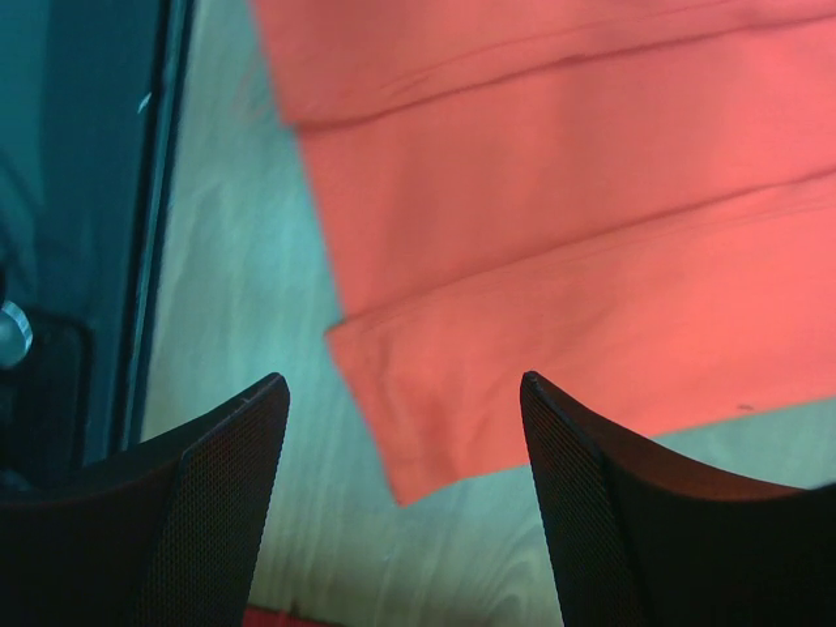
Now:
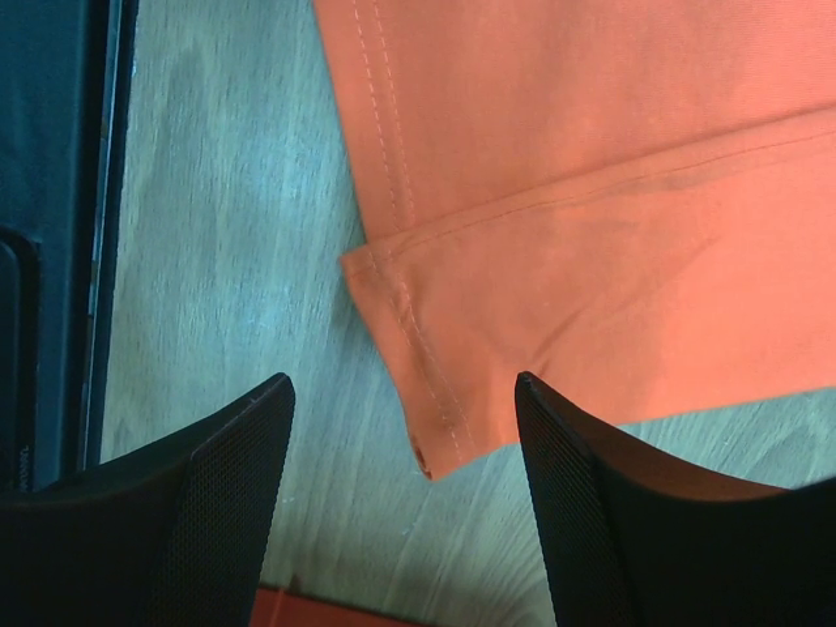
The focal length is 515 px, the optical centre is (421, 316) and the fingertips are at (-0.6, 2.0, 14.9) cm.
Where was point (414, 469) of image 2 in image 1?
[391, 502]
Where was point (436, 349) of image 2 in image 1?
[403, 400]
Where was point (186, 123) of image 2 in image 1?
[208, 237]
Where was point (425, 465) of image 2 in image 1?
[398, 497]
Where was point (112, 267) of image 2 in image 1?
[149, 345]
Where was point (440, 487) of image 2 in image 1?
[413, 517]
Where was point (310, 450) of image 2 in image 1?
[305, 487]
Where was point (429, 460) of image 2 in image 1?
[401, 492]
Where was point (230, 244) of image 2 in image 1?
[241, 324]
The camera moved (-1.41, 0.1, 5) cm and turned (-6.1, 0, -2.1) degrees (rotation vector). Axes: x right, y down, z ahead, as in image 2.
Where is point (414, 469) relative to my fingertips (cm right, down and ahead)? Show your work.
Match in image 1: (391, 502)
Lens distortion: small
Corrected for the turn = (391, 502) rotated by (6.1, 0, 2.1) degrees = (386, 441)
Parallax in x = 386 - 414 = -28 px
Pixels from centre = 386 - 421 = -35 px
Depth = (focal length * move right - pixels from centre * move ahead) / parallax = (515 * (-1.41) - (-35) * 5) / (-28) = (-726.15 - (-175)) / (-28) = -551.15 / (-28) = 19.7 cm
Right of the camera = (x - centre x) * depth / focal length = (414 - 421) * 19.7 / 515 = -0.3 cm
Down from the camera = (y - centre y) * depth / focal length = (469 - 316) * 19.7 / 515 = 5.9 cm
Offset = (right, down, depth) - fingertips = (-0.3, 5.9, 19.7) - (-0.6, 2.0, 14.9) = (0.3, 3.9, 4.8) cm
Between the fingers? no
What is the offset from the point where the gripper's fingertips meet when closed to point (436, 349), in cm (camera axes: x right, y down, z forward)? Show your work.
Match in image 1: (403, 400)
Lens distortion: small
Corrected for the turn = (403, 400) rotated by (6.1, 0, 2.1) degrees = (401, 344)
Parallax in x = 401 - 436 = -35 px
Pixels from centre = 401 - 421 = -20 px
Depth = (focal length * move right - pixels from centre * move ahead) / parallax = (515 * (-1.41) - (-20) * 5) / (-35) = (-726.15 - (-100)) / (-35) = -626.15 / (-35) = 17.9 cm
Right of the camera = (x - centre x) * depth / focal length = (436 - 421) * 17.9 / 515 = 0.5 cm
Down from the camera = (y - centre y) * depth / focal length = (349 - 316) * 17.9 / 515 = 1.1 cm
Offset = (right, down, depth) - fingertips = (0.5, 1.1, 17.9) - (-0.6, 2.0, 14.9) = (1.1, -0.9, 3.0) cm
Between the fingers? no
